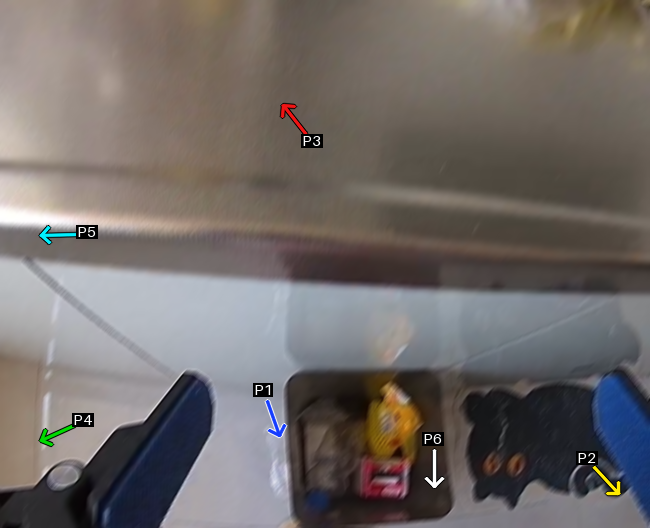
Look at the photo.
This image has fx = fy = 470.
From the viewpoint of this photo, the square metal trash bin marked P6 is 554 mm away.
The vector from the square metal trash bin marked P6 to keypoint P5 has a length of 563 mm.
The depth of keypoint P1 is 874 mm.
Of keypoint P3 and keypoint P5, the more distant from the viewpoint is keypoint P3.
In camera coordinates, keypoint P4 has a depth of 798 mm.
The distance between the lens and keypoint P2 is 891 mm.
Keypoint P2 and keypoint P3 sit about 1201 mm from each other.
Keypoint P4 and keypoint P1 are 510 mm apart.
